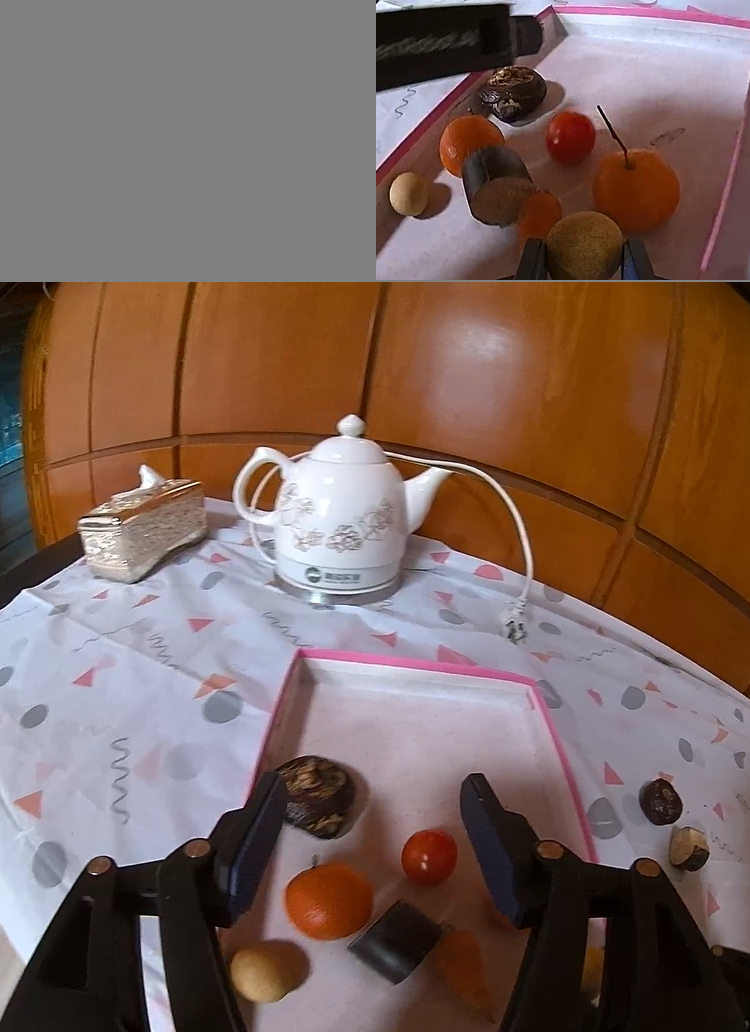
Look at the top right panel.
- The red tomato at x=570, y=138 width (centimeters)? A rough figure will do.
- 3 centimeters
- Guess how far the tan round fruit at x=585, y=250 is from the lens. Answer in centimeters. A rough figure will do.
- 11 centimeters
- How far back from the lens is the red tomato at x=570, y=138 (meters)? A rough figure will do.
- 0.21 meters
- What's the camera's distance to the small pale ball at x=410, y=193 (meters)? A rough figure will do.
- 0.20 meters
